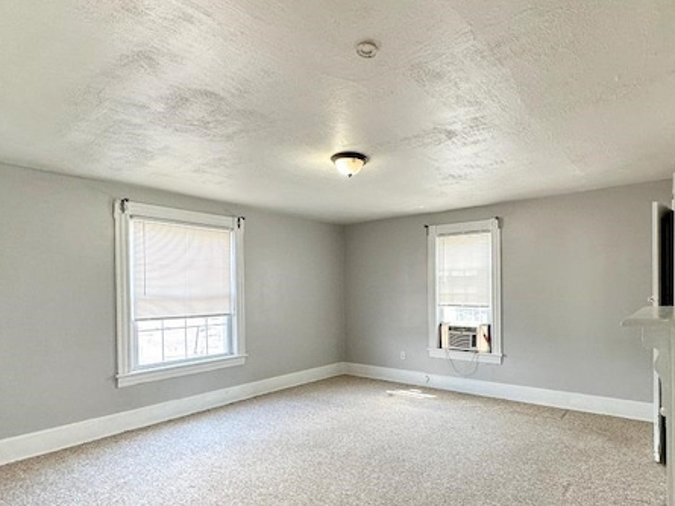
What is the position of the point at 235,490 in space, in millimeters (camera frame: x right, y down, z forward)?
(-670, 1604, 2879)

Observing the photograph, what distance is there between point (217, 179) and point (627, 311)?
4210mm

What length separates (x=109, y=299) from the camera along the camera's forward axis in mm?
4348

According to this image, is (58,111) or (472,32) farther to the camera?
(58,111)

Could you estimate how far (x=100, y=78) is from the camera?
2.38 m

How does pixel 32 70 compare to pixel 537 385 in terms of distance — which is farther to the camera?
pixel 537 385

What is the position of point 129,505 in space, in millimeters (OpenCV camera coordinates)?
(-1289, 1597, 2764)

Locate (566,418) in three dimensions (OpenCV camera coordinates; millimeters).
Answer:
(2334, 1688, 4012)

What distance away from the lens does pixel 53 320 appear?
13.1 feet

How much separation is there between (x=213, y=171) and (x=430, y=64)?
2.48 meters

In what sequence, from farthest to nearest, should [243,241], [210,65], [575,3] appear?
[243,241] > [210,65] > [575,3]

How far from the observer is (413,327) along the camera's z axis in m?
5.87

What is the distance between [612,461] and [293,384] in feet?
13.1

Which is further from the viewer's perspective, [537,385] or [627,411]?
[537,385]

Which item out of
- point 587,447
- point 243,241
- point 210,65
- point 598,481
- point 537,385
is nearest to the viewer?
point 210,65

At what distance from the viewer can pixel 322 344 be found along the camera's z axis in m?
6.39

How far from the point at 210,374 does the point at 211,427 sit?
0.87 meters

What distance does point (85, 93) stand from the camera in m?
2.55

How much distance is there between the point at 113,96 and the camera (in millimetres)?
2575

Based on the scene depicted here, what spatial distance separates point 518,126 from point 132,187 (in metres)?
3.63

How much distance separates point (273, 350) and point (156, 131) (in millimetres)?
3403

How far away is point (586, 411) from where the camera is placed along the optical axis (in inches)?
166

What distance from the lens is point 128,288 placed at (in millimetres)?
4444
